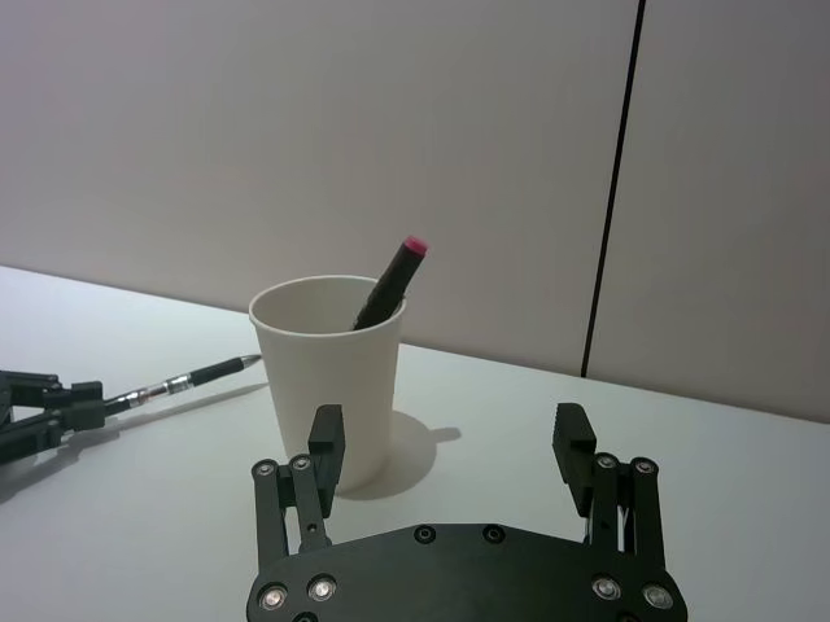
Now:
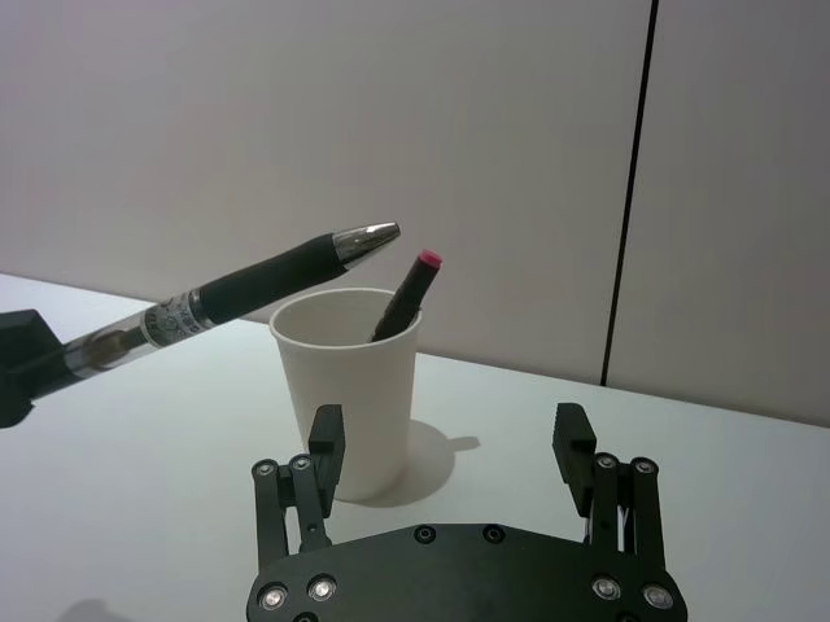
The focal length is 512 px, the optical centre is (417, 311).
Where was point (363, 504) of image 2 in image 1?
[346, 497]
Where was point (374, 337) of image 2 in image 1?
[356, 325]
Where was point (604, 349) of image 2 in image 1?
[586, 340]
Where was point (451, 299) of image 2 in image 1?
[433, 289]
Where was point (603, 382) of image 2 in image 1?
[583, 374]
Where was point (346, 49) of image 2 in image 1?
[329, 28]
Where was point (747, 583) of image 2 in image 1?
[727, 573]
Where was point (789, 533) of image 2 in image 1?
[766, 523]
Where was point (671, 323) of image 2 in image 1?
[652, 315]
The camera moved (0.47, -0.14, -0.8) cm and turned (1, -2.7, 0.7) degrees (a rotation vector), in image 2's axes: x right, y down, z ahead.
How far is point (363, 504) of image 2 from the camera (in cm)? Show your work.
Match in image 1: (346, 497)
Lens distortion: small
With the camera's turn undone = (346, 497) rotated by (-1, 2.7, -0.7) degrees = (372, 507)
Disparity in x = 372 - 363 = 9 px, too small to triangulate
Depth ≈ 31.1 cm
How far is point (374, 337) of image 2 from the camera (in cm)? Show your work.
Match in image 1: (356, 325)
Lens distortion: small
With the camera's turn undone = (356, 325) rotated by (-1, 2.7, -0.7) degrees = (381, 334)
Disparity in x = 381 - 374 = 7 px, too small to triangulate
Depth ≈ 30.5 cm
